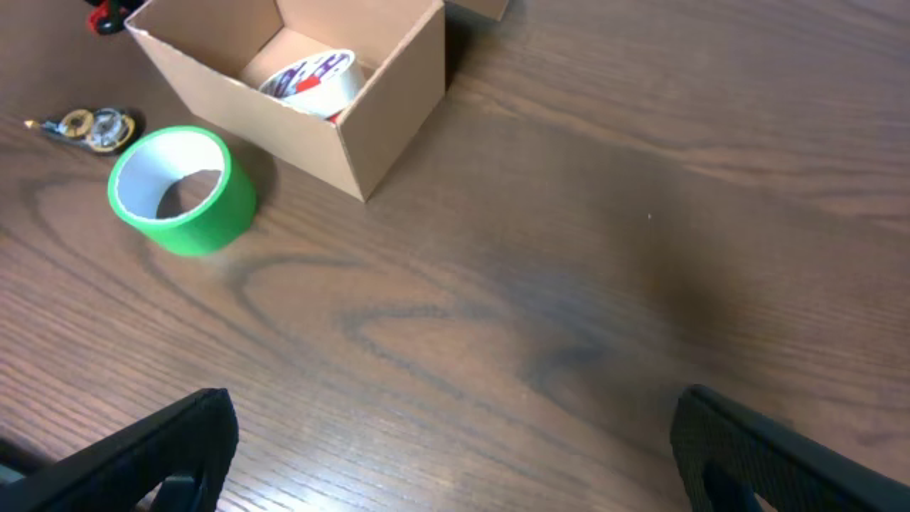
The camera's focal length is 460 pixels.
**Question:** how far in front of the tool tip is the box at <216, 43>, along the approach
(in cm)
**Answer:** The remaining forward travel before the fingers are even with the box at <216, 43> is 36.5cm.

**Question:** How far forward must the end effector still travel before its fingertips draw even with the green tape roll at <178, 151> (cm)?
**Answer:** To be level with the green tape roll at <178, 151>, the gripper must still advance 29.3cm.

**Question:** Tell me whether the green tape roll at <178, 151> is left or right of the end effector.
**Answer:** From the hand's current position, the green tape roll at <178, 151> is to the left.

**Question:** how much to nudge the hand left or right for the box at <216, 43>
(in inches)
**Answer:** With respect to the gripper tips, the lateral displacement of the box at <216, 43> is 8.1in to the left.

